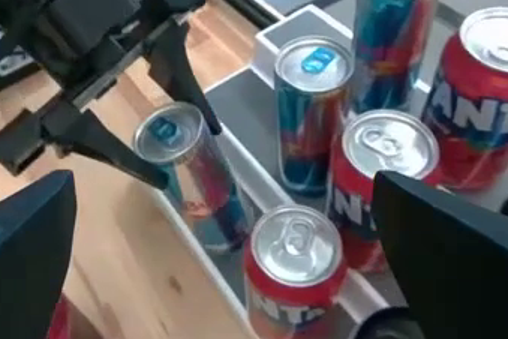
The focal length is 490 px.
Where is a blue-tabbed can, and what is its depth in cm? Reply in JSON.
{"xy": [174, 144], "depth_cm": 31.7}
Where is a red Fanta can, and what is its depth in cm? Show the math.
Position in the image: (294, 267)
Edge pixels: (246, 279), (342, 279)
Apparent size = 342 - 246 = 96 px
Real size: about 5.8 cm
Distance = focal length * real size / apparent size = 490 * 5.8 / 96 = 29.6 cm
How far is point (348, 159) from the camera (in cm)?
28.9
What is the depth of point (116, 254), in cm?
48.7
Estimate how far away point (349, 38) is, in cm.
46.6
